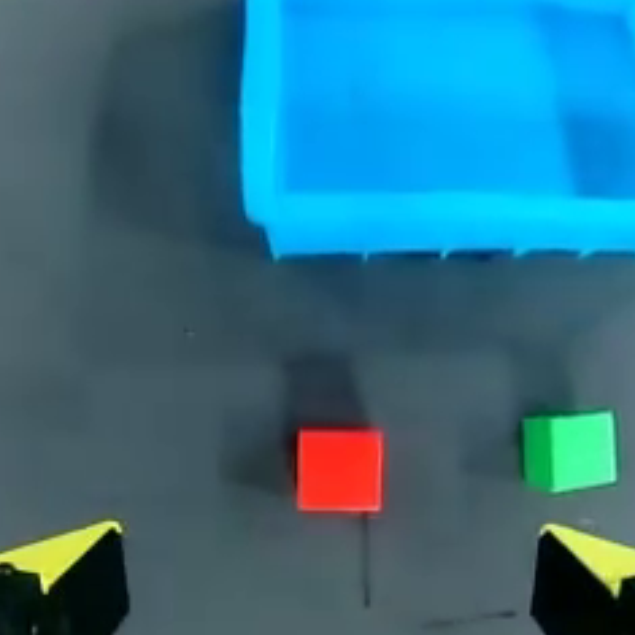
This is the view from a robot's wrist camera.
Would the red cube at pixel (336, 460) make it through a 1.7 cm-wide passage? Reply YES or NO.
NO

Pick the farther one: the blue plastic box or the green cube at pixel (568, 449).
blue plastic box

